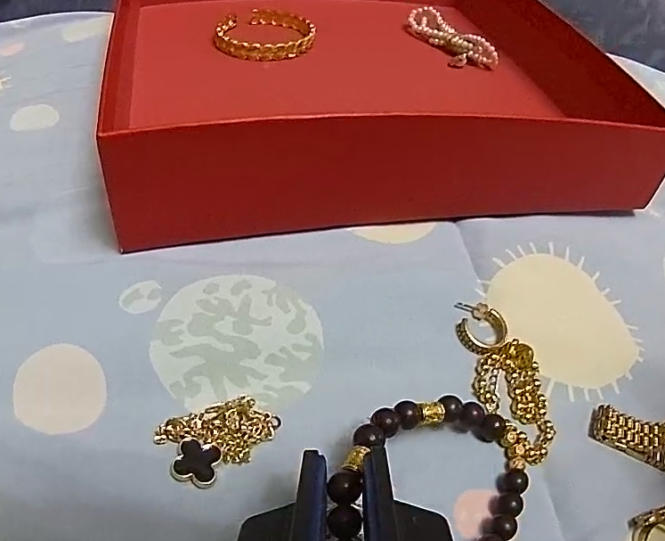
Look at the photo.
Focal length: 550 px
(1) Which one's further back, the spot at (503, 524) or the spot at (52, 232)?
Solution: The spot at (52, 232)
(2) Which one's further back, the spot at (611, 358) or the spot at (169, 395)?
Solution: The spot at (611, 358)
(3) Which one's further back, the spot at (150, 339) or the spot at (483, 315)?
Solution: The spot at (483, 315)
(4) Please give distance of the spot at (52, 232) from the spot at (483, 315). Measure in mm.
Solution: Roughly 158 mm
